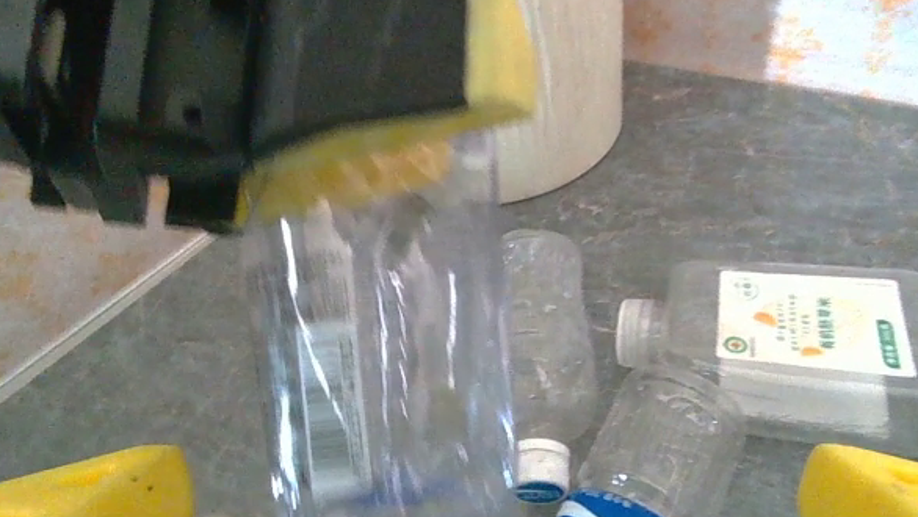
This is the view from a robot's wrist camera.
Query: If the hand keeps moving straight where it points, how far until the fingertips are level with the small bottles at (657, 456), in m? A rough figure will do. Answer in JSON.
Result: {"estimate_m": 0.13}
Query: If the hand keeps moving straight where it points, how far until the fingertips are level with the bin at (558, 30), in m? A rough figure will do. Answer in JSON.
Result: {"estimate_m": 0.37}
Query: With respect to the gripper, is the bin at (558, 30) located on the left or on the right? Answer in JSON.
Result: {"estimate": "right"}
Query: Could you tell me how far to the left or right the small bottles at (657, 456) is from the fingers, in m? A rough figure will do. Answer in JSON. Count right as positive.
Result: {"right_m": 0.07}
